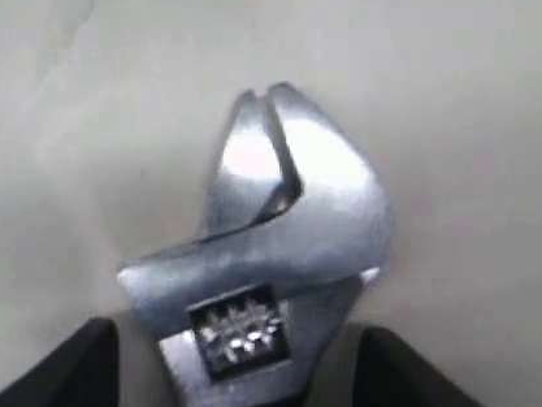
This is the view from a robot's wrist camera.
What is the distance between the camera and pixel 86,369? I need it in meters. 0.094 m
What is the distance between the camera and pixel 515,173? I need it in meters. 0.134 m
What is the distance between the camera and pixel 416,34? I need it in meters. 0.133 m
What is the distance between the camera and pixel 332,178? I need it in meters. 0.122 m
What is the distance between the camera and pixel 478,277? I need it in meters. 0.133 m
